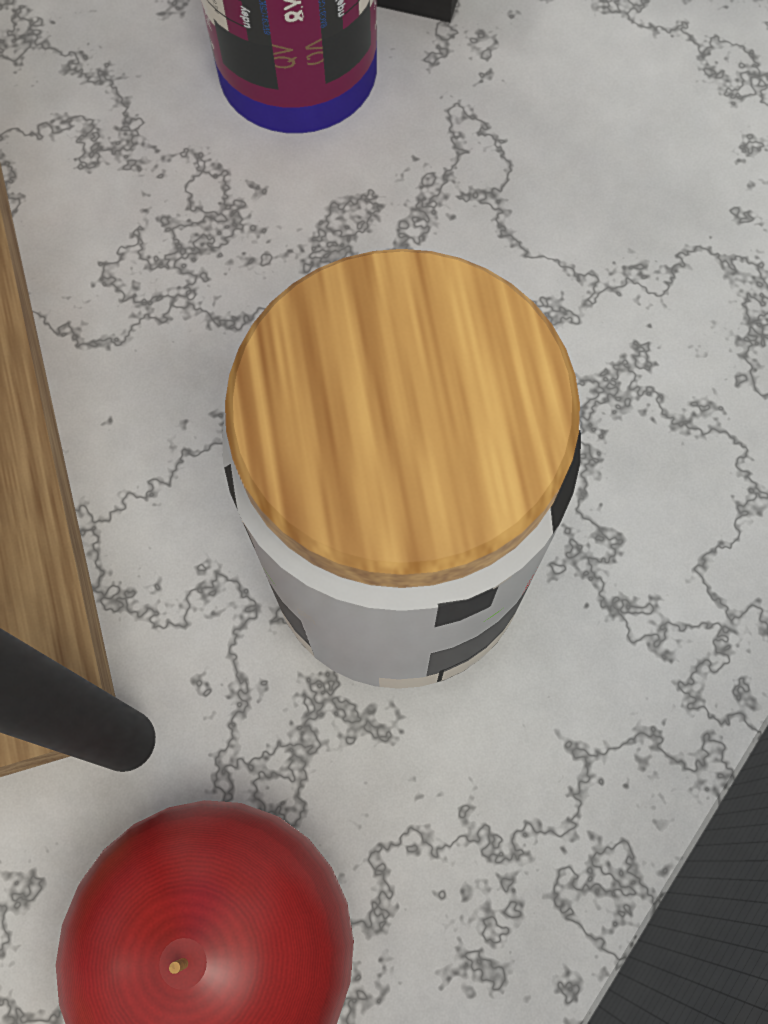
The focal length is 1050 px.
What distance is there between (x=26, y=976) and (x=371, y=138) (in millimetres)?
317

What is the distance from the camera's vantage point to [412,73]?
41.8 centimetres

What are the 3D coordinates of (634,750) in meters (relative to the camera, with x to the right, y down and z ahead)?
(0.080, 0.076, 0.334)

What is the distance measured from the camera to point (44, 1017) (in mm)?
310

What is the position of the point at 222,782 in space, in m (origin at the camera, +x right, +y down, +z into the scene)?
(-0.051, 0.086, 0.331)

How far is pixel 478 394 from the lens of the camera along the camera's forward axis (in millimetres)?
226

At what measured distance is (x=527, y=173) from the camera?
0.40 meters

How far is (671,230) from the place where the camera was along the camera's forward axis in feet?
1.29

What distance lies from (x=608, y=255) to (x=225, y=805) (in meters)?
0.24

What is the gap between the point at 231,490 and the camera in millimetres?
240

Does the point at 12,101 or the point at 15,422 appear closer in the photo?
the point at 15,422

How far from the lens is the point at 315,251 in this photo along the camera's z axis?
1.288ft

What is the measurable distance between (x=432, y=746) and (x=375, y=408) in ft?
0.48

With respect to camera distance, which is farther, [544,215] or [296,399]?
[544,215]

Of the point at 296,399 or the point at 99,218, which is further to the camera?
the point at 99,218

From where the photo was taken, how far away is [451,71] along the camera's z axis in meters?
0.42

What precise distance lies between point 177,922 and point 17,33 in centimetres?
35.5

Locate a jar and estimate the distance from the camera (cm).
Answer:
[401,459], 22.1 cm
